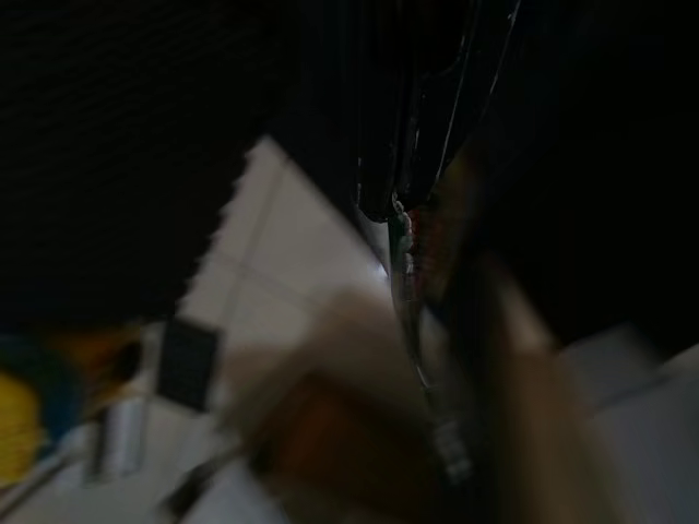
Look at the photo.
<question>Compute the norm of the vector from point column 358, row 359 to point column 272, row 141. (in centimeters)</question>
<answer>about 42.4 cm</answer>
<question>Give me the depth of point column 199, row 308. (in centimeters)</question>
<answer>about 86.7 cm</answer>
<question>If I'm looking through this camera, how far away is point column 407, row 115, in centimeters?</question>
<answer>about 7.0 cm</answer>
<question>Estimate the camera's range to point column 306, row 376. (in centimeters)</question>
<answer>about 85.4 cm</answer>
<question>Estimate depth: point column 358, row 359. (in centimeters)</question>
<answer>about 82.7 cm</answer>
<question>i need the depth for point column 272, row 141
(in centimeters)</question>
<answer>about 72.9 cm</answer>
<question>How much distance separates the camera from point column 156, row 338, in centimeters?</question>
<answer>about 88.3 cm</answer>
